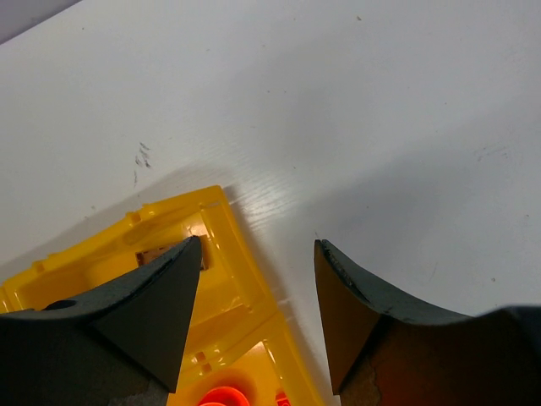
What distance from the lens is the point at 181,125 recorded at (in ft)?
1.055

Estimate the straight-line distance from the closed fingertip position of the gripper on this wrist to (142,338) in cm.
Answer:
7.2

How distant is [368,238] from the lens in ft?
1.002

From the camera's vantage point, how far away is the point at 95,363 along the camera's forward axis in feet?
0.205

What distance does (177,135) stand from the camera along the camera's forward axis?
32.2 centimetres

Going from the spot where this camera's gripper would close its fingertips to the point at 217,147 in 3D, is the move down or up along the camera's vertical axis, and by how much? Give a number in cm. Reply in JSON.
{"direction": "up", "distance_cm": 7.3}

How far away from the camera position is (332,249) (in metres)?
0.127

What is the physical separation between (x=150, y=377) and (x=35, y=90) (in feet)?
1.185

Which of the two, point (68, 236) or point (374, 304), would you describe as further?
point (68, 236)

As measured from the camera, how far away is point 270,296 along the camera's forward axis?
0.917 ft

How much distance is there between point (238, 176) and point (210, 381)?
0.651ft

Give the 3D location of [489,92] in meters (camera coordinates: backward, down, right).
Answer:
(-0.296, -0.102, 0.199)

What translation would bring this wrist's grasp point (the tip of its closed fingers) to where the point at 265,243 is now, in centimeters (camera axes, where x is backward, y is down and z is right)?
(-16.5, 1.8, 0.3)

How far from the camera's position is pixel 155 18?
12.77 inches

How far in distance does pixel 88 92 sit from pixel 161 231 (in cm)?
16.1

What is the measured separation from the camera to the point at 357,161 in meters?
0.306

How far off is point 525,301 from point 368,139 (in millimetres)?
202

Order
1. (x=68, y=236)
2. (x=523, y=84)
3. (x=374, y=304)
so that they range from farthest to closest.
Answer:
(x=68, y=236) → (x=523, y=84) → (x=374, y=304)

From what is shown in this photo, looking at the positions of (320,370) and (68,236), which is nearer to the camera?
(320,370)

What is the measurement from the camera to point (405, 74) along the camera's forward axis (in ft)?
0.993

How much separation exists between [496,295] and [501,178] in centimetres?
10.6

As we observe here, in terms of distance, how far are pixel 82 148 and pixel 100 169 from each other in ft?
0.095

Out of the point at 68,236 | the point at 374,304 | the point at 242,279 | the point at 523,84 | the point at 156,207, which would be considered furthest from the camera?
the point at 68,236

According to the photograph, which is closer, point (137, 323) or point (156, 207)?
point (137, 323)

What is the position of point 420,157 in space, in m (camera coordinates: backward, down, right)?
(-0.301, -0.043, 0.138)

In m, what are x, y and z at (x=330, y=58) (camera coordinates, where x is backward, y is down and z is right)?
(-0.309, -0.137, 0.057)

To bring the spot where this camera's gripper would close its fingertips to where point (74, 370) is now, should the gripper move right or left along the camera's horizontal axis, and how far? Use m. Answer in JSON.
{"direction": "left", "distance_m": 0.029}
